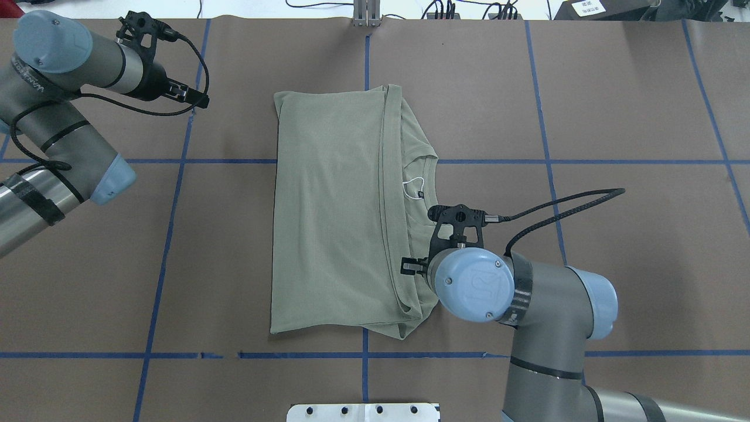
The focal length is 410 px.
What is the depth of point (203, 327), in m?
0.768
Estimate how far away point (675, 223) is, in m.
0.855
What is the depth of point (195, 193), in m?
0.865
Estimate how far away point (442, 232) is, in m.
0.825
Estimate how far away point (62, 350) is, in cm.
75.7
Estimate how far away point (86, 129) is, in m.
0.602
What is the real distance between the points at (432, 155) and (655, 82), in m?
0.581
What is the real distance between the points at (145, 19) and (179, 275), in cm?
45.9
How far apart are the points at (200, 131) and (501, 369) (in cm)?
80.1
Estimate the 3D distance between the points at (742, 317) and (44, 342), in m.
1.321
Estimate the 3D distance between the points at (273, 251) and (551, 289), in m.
0.550
